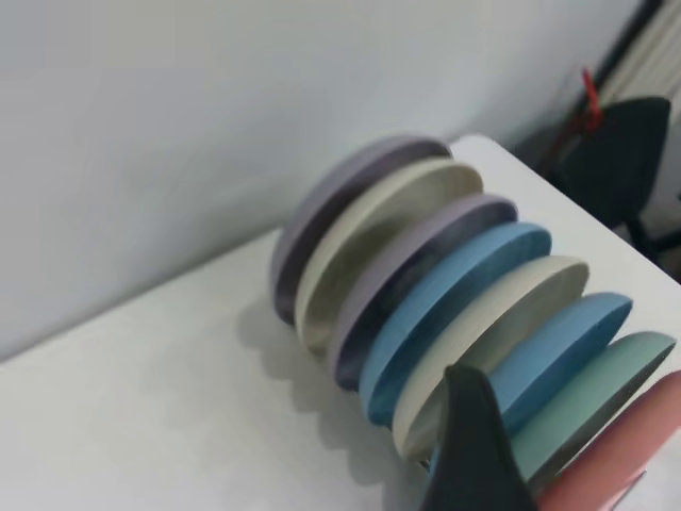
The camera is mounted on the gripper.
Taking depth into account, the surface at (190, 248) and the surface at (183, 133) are sixteen centimetres apart.
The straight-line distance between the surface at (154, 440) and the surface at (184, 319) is twelve centimetres.
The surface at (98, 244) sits fifty-four centimetres from the camera.
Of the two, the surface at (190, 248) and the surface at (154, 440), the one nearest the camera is the surface at (154, 440).
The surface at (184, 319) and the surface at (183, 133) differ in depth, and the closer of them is the surface at (183, 133).
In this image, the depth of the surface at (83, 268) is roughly fifty-five centimetres.
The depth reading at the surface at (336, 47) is fifty-seven centimetres.
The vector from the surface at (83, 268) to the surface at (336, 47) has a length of twenty-nine centimetres.
